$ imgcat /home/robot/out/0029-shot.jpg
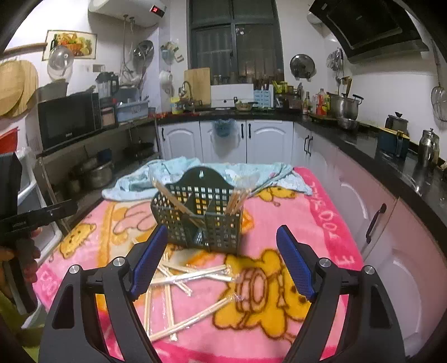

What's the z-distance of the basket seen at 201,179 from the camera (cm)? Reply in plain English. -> 34.9 cm from the camera.
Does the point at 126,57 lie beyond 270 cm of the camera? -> nope
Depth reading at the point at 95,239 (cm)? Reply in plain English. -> It's about 36.2 cm away.
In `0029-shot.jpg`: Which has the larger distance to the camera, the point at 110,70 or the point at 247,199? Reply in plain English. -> It would be the point at 110,70.
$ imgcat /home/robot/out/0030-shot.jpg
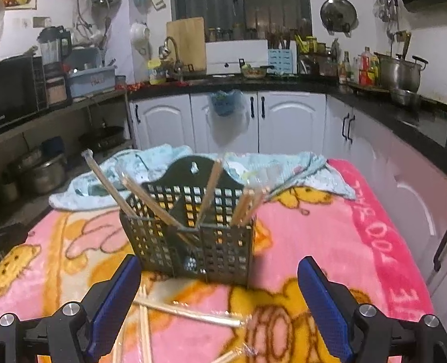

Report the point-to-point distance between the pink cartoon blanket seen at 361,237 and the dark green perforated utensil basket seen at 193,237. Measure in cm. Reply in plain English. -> Estimated: 29.9 cm.
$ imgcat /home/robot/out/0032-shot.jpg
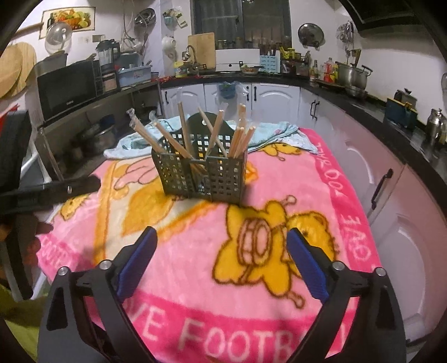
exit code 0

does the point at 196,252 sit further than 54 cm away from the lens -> nope
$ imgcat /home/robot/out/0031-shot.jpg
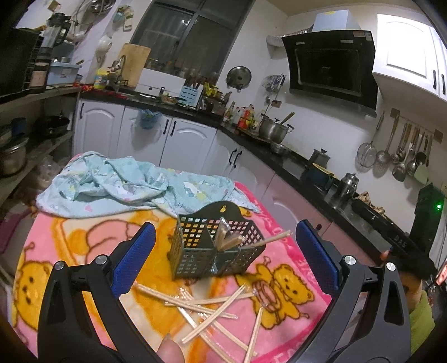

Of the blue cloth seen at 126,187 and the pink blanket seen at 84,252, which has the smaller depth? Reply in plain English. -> That's the pink blanket.
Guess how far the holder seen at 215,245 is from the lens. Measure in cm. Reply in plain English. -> 28.0 cm or so.
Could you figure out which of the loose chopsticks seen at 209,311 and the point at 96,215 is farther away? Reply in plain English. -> Farther: the point at 96,215
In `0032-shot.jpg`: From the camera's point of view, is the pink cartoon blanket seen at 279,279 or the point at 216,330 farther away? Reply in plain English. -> I'd go with the pink cartoon blanket seen at 279,279.
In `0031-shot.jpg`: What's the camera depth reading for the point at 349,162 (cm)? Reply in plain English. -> It's about 95.0 cm away.
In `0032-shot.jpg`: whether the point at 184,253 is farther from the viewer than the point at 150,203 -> nope
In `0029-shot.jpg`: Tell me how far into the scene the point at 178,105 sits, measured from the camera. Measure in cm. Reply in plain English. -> The depth is 183.6 cm.
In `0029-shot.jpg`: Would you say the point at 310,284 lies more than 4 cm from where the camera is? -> yep
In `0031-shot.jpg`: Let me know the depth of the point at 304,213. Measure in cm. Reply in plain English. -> The camera is 65.1 cm from the point at 304,213.
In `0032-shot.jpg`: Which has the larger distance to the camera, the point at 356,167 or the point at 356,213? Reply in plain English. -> The point at 356,167 is the farther one.
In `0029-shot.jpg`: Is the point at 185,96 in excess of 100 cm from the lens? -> yep
